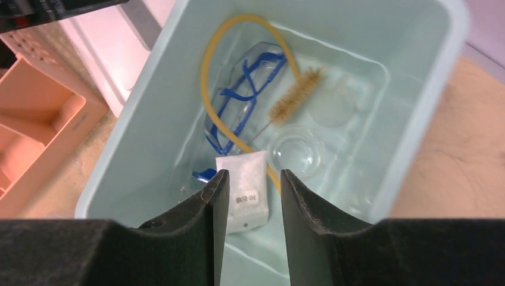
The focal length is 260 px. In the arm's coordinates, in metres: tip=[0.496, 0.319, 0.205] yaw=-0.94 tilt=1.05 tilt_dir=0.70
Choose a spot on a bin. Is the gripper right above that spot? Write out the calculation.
Bin: at (390, 41)
Spot straight below the gripper: (274, 179)
Offset right in the picture ≈ 0.117 m
Offset up in the picture ≈ 0.128 m
Picture right, in the arm's axes = (cos(yaw), sin(yaw)) = (cos(-0.94), sin(-0.94)) = (0.590, -0.808)
Picture up, in the arm's axes = (-sin(yaw), cos(yaw)) = (0.808, 0.590)
Move = offset right × picture right + offset up × picture up = 0.117 × (0.590, -0.808) + 0.128 × (0.808, 0.590) = (0.172, -0.019) m
Goal = tip + move = (0.496, 0.319) + (0.172, -0.019) = (0.668, 0.300) m
Length of the move = √(0.172² + (-0.019)²) = 0.173 m
Lined up (within 0.02 m)? 0.173 ≥ 0.02, so no
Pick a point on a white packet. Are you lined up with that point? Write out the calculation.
White packet: at (246, 166)
Spot straight below the gripper: (274, 179)
Offset right in the picture ≈ -0.029 m
Offset up in the picture ≈ 0.014 m
Picture right, in the arm's axes = (cos(yaw), sin(yaw)) = (cos(-0.94), sin(-0.94)) = (0.590, -0.808)
Picture up, in the arm's axes = (-sin(yaw), cos(yaw)) = (0.808, 0.590)
Move = offset right × picture right + offset up × picture up = -0.029 × (0.590, -0.808) + 0.014 × (0.808, 0.590) = (-0.006, 0.032) m
Goal = tip + move = (0.496, 0.319) + (-0.006, 0.032) = (0.490, 0.351) m
Length of the move = √((-0.006)² + 0.032²) = 0.033 m
Lined up (within 0.02 m)? 0.033 ≥ 0.02, so no
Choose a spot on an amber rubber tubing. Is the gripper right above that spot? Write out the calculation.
Amber rubber tubing: at (246, 17)
Spot straight below the gripper: (274, 179)
Offset right in the picture ≈ -0.025 m
Offset up in the picture ≈ 0.177 m
Picture right, in the arm's axes = (cos(yaw), sin(yaw)) = (cos(-0.94), sin(-0.94)) = (0.590, -0.808)
Picture up, in the arm's axes = (-sin(yaw), cos(yaw)) = (0.808, 0.590)
Move = offset right × picture right + offset up × picture up = -0.025 × (0.590, -0.808) + 0.177 × (0.808, 0.590) = (0.128, 0.125) m
Goal = tip + move = (0.496, 0.319) + (0.128, 0.125) = (0.624, 0.444) m
Length of the move = √(0.128² + 0.125²) = 0.179 m
Lined up (within 0.02 m)? 0.179 ≥ 0.02, so no
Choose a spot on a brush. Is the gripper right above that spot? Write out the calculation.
Brush: at (302, 89)
Spot straight below the gripper: (274, 179)
Offset right in the picture ≈ 0.037 m
Offset up in the picture ≈ 0.109 m
Picture right, in the arm's axes = (cos(yaw), sin(yaw)) = (cos(-0.94), sin(-0.94)) = (0.590, -0.808)
Picture up, in the arm's axes = (-sin(yaw), cos(yaw)) = (0.808, 0.590)
Move = offset right × picture right + offset up × picture up = 0.037 × (0.590, -0.808) + 0.109 × (0.808, 0.590) = (0.110, 0.034) m
Goal = tip + move = (0.496, 0.319) + (0.110, 0.034) = (0.606, 0.353) m
Length of the move = √(0.110² + 0.034²) = 0.115 m
Lined up (within 0.02 m)? 0.115 ≥ 0.02, so no
